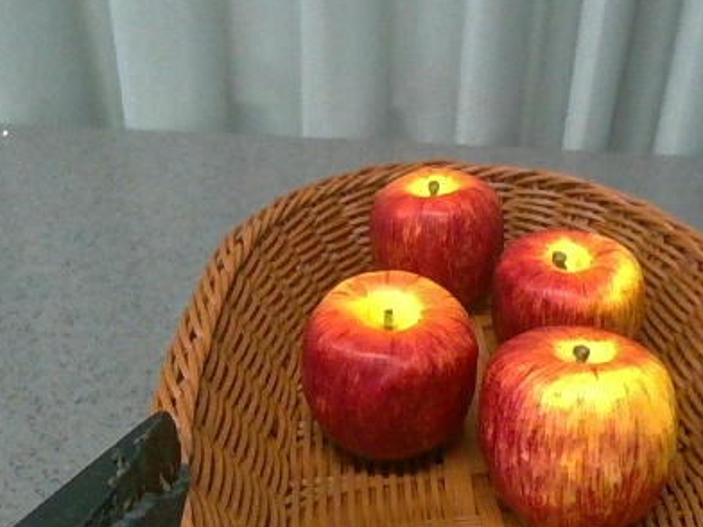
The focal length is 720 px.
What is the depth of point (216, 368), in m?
0.268
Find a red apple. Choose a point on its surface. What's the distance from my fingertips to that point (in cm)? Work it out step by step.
Where the fingertips would meet: at (465, 423), depth ~ 10.2 cm
Red apple: at (556, 275), depth ~ 30.6 cm
Forward = object depth - fingertip depth = 30.6 - 10.2 = 20.4 cm
Right of the fingertips ~ 5.7 cm
Down from the fingertips ~ -2.0 cm
Total distance = sqrt(forward**2 + right**2 + down**2) = sqrt(20.4**2 + 5.7**2 + (-2.0)**2) = 21.3 cm
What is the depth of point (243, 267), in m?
0.325
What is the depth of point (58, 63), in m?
0.670
